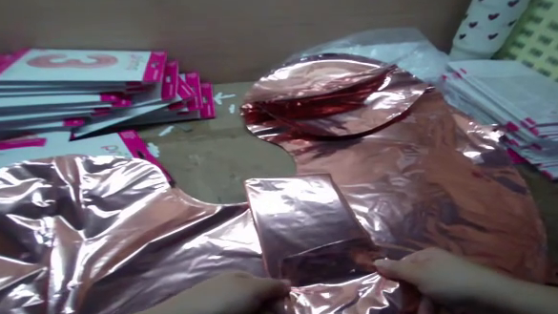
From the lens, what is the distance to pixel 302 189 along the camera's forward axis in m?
0.35

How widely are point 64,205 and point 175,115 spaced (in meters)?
0.23

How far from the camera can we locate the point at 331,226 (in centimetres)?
31.9

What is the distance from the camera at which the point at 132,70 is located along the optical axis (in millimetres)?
471

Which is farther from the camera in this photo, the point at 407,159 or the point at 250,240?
the point at 407,159

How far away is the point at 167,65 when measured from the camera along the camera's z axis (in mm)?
540

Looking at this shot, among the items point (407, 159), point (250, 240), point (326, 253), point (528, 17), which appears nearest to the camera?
point (326, 253)

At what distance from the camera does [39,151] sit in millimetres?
427

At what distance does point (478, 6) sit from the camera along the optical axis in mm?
498

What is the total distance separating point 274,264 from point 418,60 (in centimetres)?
48.6

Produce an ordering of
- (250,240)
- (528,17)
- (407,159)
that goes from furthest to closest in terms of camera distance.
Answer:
1. (528,17)
2. (407,159)
3. (250,240)

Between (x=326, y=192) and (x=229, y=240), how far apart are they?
0.13 metres

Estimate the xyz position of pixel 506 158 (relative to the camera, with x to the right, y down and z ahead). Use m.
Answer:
(0.324, 0.003, 0.402)

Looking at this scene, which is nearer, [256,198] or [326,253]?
[326,253]

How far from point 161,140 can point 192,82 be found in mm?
155

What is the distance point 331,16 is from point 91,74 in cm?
39.0

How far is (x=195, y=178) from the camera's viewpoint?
41.0 centimetres

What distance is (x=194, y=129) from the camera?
501mm

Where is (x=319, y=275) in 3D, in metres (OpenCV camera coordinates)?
(0.038, 0.150, 0.275)

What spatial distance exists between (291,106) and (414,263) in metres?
0.36

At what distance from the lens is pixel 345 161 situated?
421 millimetres

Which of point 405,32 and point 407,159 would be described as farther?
point 405,32

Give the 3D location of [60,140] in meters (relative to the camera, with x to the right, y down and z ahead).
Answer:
(-0.289, -0.026, 0.455)
